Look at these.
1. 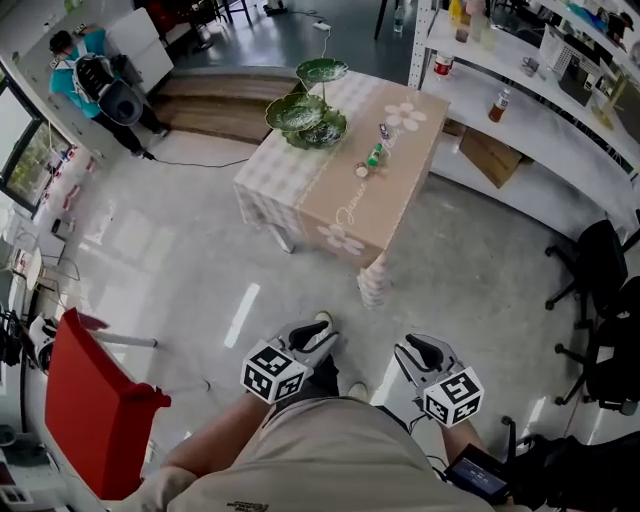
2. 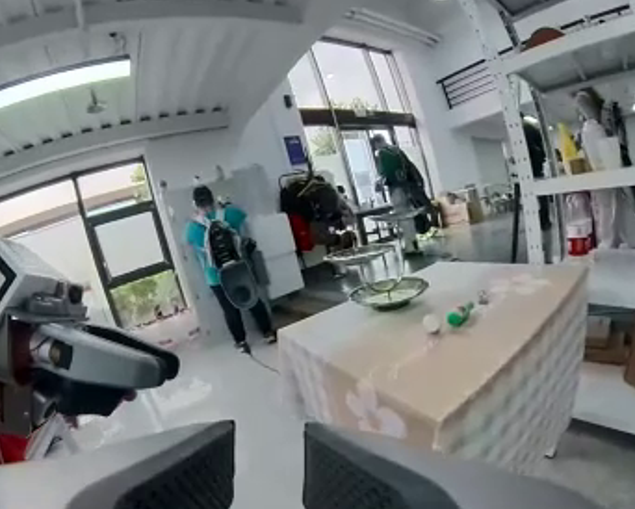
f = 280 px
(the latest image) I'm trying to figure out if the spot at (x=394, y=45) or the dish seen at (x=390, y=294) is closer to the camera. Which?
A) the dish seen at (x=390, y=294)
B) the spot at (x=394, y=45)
A
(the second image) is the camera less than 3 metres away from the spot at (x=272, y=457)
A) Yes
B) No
A
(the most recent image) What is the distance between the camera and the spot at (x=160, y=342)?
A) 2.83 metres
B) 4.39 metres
A
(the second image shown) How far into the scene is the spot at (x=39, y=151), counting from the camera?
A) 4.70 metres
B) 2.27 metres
B
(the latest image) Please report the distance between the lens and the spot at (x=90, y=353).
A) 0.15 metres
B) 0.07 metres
A
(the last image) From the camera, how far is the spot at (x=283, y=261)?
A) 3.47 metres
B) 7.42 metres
A
